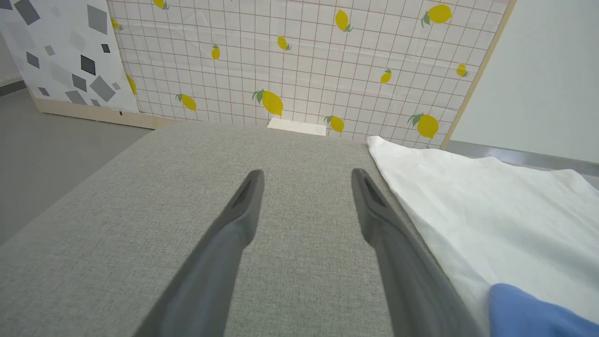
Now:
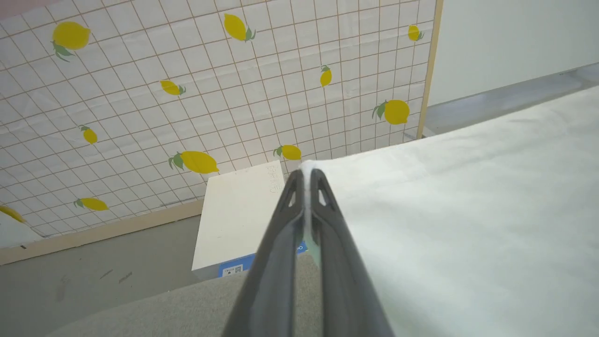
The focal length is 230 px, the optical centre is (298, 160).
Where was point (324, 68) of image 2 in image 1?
[387, 70]
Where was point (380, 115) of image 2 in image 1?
[414, 123]
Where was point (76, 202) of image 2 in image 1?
[177, 95]
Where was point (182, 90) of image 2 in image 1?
[289, 47]
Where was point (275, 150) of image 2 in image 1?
[326, 117]
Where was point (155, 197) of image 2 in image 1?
[230, 116]
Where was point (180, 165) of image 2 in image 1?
[259, 100]
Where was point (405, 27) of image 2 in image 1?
[456, 64]
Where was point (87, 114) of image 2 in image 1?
[222, 38]
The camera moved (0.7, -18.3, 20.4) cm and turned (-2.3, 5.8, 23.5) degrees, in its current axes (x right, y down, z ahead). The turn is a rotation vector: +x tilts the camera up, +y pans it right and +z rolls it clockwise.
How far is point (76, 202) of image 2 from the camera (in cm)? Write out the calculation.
Same point in image 1: (177, 95)
Lens distortion: too large to triangulate
Depth ≈ 63.5 cm
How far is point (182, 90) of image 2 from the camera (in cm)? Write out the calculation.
Same point in image 1: (289, 47)
Lens distortion: small
Without the rotation = (289, 47) rotated by (2.3, -5.8, -23.5) degrees = (217, 52)
Shift in y = 52 - 90 = -38 px
Pixels from centre = 52 - 160 = -108 px
Depth = (focal length · move down - pixels from centre · move ahead) / shift = (230 · (-18.3) - (-108) · 20.4) / (-38) = (-4209 - (-2203.2)) / (-38) = -2005.8 / (-38) = 52.8 cm
